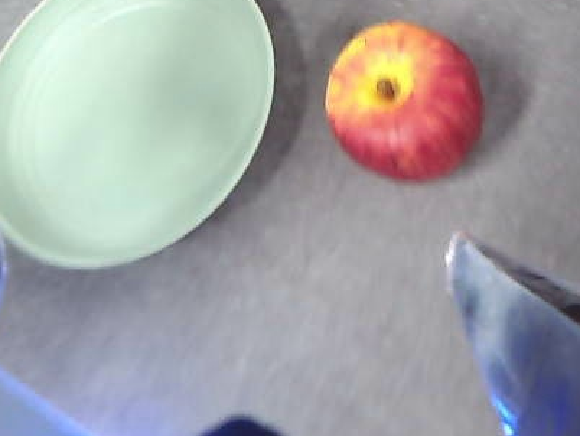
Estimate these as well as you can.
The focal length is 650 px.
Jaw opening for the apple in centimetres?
7.1 centimetres.
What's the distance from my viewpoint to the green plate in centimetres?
41.1 centimetres.
